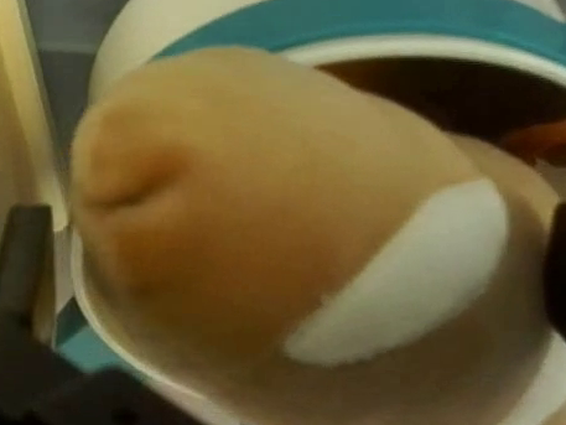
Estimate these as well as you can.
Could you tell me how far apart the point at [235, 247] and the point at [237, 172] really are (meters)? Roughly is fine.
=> About 0.01 meters
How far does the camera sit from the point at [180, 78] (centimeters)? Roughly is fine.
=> About 15 centimeters
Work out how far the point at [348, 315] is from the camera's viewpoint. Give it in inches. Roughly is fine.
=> About 6 inches
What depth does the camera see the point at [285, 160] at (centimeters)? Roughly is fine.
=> About 14 centimeters
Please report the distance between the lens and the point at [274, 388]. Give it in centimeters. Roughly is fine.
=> About 15 centimeters
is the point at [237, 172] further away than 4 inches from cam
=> Yep
